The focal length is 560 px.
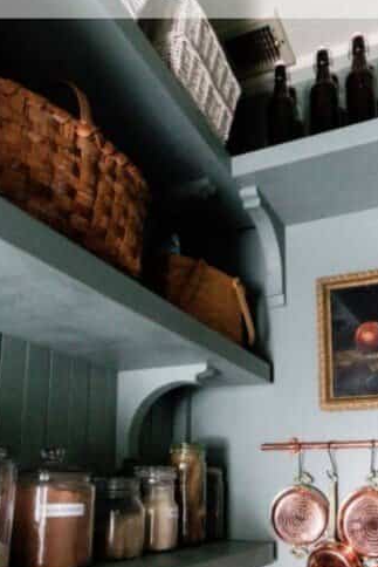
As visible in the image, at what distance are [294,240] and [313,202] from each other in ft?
0.37

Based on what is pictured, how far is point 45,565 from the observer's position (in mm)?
658

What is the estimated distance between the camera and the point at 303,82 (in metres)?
1.45

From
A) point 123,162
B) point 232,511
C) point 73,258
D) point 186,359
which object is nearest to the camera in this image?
point 73,258

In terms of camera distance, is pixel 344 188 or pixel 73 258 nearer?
pixel 73 258

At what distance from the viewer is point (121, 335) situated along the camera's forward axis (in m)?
0.86

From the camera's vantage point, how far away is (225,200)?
49.2 inches

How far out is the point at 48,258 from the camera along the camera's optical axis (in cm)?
61

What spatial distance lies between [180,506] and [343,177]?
71 centimetres

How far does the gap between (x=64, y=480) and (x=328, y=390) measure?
639 mm

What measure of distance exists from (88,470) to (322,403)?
58 cm

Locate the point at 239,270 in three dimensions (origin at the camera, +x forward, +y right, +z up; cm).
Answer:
(138, 12, 2)

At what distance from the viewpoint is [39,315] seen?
0.78 meters

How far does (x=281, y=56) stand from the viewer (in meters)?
1.41

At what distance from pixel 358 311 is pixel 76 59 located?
2.32 feet

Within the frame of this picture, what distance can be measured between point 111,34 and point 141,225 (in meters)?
0.24

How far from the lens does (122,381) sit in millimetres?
1107

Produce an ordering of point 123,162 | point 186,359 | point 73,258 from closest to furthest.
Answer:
point 73,258 < point 123,162 < point 186,359

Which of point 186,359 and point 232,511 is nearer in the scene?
point 186,359

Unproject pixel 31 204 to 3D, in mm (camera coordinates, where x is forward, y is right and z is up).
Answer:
(672, -175, 82)

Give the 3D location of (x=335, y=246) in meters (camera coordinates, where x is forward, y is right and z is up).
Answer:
(1.27, 0.32, 0.07)

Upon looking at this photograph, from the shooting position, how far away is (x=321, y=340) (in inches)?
47.2

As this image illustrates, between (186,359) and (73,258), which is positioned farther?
(186,359)
